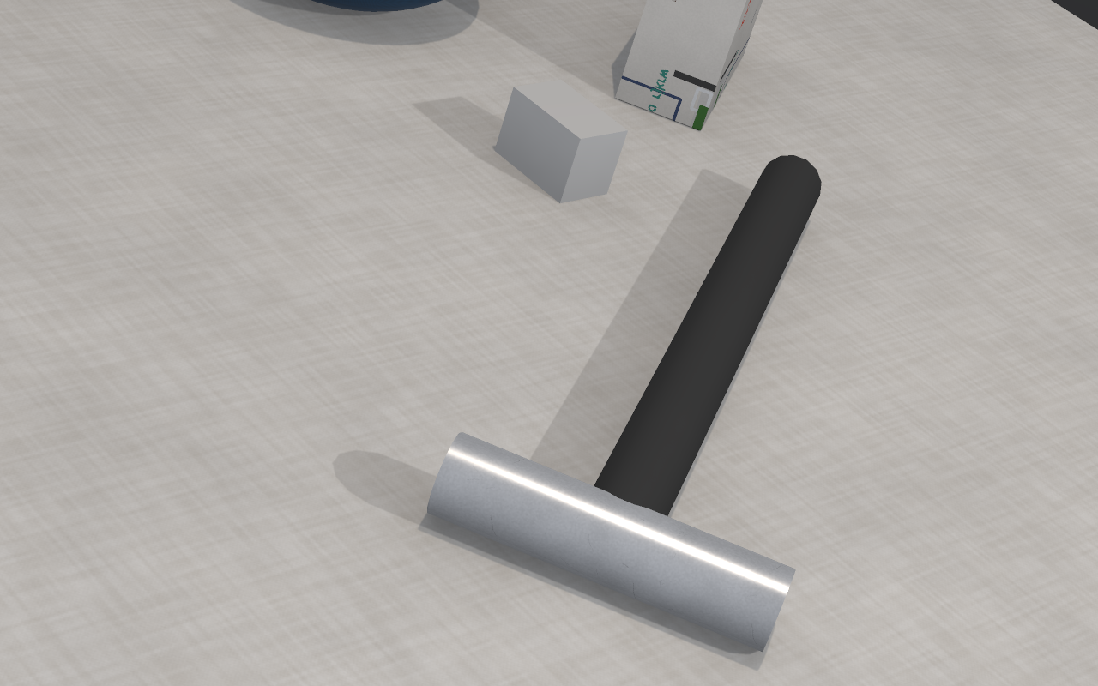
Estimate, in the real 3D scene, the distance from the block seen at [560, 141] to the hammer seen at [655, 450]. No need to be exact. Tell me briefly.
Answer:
Roughly 20 cm in a straight line.
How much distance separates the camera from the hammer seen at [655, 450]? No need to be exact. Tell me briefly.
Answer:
Roughly 76 cm from the viewpoint.
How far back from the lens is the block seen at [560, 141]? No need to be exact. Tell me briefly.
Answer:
Roughly 93 cm from the viewpoint.
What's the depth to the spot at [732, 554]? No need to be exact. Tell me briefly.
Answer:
72 cm, roughly.
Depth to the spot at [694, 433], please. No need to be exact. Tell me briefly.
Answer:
Around 78 cm.
